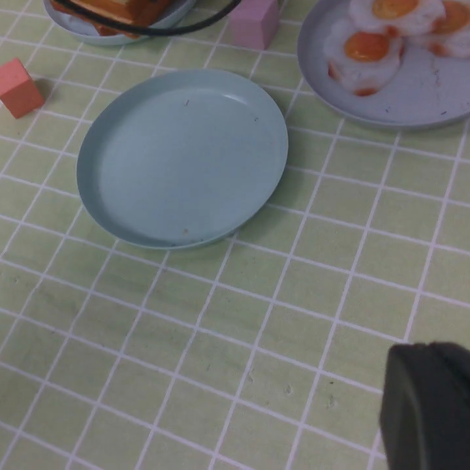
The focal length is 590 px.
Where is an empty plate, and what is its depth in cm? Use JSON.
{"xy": [182, 156], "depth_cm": 52.9}
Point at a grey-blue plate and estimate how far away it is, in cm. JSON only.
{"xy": [420, 98], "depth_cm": 49.5}
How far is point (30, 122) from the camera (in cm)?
59.9
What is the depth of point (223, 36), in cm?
58.8
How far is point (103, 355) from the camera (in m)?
0.463
